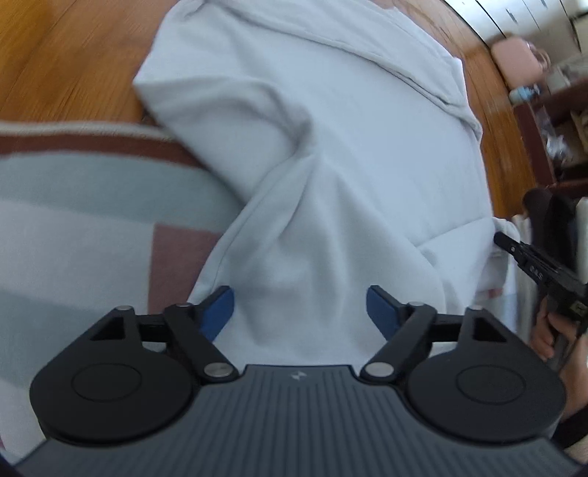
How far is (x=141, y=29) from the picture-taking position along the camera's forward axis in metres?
0.15

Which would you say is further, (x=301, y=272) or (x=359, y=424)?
(x=301, y=272)

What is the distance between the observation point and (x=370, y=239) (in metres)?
0.18

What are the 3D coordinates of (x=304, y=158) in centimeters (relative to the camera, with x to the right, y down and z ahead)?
(0.4, -5.3, 17.6)

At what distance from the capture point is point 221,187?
16.4 cm

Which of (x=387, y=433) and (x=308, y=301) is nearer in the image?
(x=387, y=433)

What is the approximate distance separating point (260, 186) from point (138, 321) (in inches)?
4.29

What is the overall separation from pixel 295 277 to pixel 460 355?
0.11 m

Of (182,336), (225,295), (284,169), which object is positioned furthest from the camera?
(284,169)

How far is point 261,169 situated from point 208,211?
1.68 inches

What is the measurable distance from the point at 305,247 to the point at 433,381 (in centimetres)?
11.9

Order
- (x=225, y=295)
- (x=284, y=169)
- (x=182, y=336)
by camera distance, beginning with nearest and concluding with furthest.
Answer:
(x=182, y=336)
(x=225, y=295)
(x=284, y=169)

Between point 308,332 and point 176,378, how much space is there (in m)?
0.11

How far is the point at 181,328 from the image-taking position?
82 mm

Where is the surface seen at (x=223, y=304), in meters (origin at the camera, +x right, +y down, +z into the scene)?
(-0.035, 0.030, 0.122)

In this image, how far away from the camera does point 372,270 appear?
0.579ft

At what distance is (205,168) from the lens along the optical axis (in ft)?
0.53

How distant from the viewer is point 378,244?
0.18 metres

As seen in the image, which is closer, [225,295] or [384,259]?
[225,295]

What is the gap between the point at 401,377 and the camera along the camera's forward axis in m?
0.06

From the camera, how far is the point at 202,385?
6.0 centimetres

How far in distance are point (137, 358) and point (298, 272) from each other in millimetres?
111

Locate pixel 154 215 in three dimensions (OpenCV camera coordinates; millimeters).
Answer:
(-81, -14, 140)
